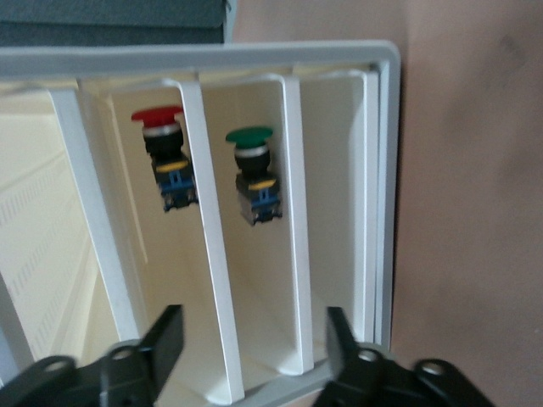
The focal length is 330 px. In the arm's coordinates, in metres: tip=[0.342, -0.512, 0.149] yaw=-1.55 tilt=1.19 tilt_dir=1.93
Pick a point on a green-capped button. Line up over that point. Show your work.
Green-capped button: at (248, 137)
Spot straight below the gripper: (471, 258)
Gap right in the picture ≈ -0.126 m
Gap up in the picture ≈ 0.070 m
Picture right, in the arm's axes = (cos(yaw), sin(yaw)) = (cos(-1.55), sin(-1.55)) = (0.021, -1.000)
Picture up, in the arm's axes = (-sin(yaw), cos(yaw)) = (1.000, 0.021)
Move = gap right × picture right + gap up × picture up = -0.126 × (0.021, -1.000) + 0.070 × (1.000, 0.021) = (0.067, 0.127) m
Goal = tip + move = (0.342, -0.512) + (0.067, 0.127) = (0.409, -0.385) m
Length of the move = √(0.067² + 0.127²) = 0.144 m
Lined up already (within 0.02 m)? 0.144 ≥ 0.02, so no
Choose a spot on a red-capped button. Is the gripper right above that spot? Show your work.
Red-capped button: at (157, 116)
Spot straight below the gripper: (471, 258)
Gap right in the picture ≈ -0.139 m
Gap up in the picture ≈ 0.090 m
Picture right, in the arm's axes = (cos(yaw), sin(yaw)) = (cos(-1.55), sin(-1.55)) = (0.021, -1.000)
Picture up, in the arm's axes = (-sin(yaw), cos(yaw)) = (1.000, 0.021)
Move = gap right × picture right + gap up × picture up = -0.139 × (0.021, -1.000) + 0.090 × (1.000, 0.021) = (0.087, 0.141) m
Goal = tip + move = (0.342, -0.512) + (0.087, 0.141) = (0.429, -0.371) m
Length of the move = √(0.087² + 0.141²) = 0.166 m
Lined up (within 0.02 m)? 0.166 ≥ 0.02, so no
